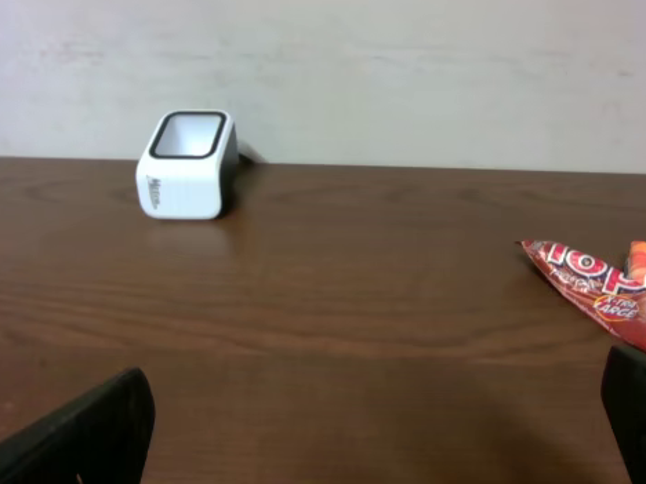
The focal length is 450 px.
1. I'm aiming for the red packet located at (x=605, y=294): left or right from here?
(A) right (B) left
A
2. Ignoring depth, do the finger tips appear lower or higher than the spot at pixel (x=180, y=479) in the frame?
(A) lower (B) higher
B
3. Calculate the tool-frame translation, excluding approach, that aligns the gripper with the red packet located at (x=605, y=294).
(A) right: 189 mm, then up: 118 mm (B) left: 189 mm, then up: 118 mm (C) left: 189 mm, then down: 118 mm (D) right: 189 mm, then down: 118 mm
D
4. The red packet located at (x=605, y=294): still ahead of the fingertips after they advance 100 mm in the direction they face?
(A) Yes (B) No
A
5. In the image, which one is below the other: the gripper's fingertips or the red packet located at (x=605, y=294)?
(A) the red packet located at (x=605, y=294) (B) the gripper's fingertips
B
